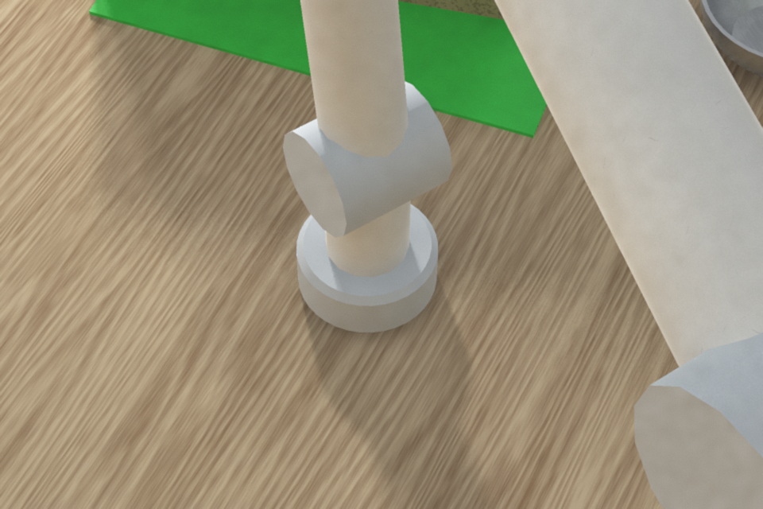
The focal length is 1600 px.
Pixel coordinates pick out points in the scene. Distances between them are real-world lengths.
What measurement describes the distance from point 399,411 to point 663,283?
0.50 metres

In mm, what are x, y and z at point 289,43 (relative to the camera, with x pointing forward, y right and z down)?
(1055, -61, -139)

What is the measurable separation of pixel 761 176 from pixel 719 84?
0.03 metres

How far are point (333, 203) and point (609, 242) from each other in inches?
8.24

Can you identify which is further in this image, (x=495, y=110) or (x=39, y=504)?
(x=495, y=110)

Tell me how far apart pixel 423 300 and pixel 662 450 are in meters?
0.53

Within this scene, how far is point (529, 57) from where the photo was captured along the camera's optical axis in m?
0.45

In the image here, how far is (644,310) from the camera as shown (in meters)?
0.93

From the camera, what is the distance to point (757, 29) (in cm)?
106.4

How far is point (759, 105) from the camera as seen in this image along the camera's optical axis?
1029mm

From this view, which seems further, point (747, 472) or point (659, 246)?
point (659, 246)

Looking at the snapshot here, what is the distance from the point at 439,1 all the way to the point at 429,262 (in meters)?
0.24

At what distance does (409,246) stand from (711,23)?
0.850 feet

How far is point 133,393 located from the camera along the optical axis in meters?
0.90

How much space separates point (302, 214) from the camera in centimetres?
97.4

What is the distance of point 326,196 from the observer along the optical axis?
2.744 ft

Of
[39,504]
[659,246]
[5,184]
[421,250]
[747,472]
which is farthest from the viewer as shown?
[5,184]

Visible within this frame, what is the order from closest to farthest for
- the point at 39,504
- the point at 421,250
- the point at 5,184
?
the point at 39,504, the point at 421,250, the point at 5,184

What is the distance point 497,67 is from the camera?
3.423 feet

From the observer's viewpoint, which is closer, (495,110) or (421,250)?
(421,250)

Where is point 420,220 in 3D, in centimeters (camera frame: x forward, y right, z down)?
(92.8, 2.3, -2.0)

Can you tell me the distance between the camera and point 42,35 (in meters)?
1.06

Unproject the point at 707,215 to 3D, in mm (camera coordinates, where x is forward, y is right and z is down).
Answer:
(398, 81, -10)
